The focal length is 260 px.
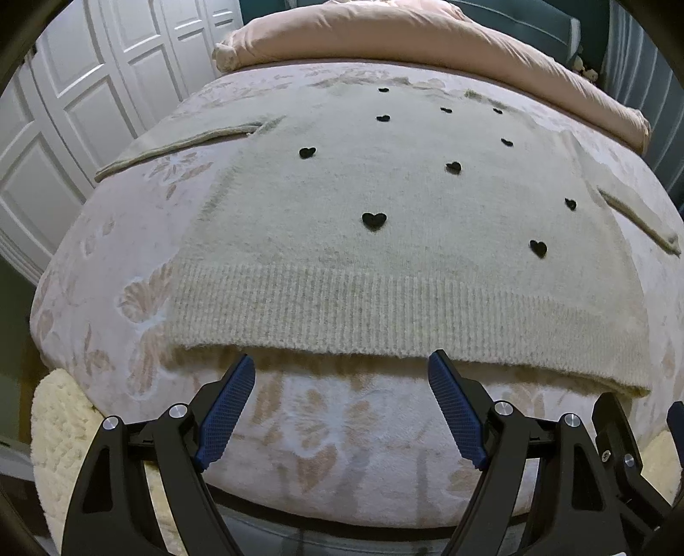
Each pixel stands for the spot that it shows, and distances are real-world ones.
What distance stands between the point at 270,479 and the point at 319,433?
0.046m

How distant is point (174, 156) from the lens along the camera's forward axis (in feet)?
0.994

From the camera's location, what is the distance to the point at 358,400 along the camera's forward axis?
0.489 ft

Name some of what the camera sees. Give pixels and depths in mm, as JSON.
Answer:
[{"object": "cream knit sweater", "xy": [406, 240], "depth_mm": 196}]

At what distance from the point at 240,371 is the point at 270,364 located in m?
0.065

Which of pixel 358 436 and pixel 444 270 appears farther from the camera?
pixel 444 270

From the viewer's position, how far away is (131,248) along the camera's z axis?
0.706ft

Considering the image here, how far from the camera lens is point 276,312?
17.1cm

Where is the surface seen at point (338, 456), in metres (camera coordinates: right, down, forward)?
(-0.004, 0.099, 0.133)

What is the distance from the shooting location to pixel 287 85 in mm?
424

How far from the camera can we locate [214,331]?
162 mm

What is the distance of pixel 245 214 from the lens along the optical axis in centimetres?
21.4

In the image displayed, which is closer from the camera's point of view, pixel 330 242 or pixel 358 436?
pixel 358 436

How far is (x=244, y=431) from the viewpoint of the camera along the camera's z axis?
140 millimetres

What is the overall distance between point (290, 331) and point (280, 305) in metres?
0.020

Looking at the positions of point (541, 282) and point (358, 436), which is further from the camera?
point (541, 282)

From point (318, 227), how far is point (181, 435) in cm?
17.4

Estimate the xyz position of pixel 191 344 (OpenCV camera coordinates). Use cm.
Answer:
(-10.5, 3.9, 15.7)
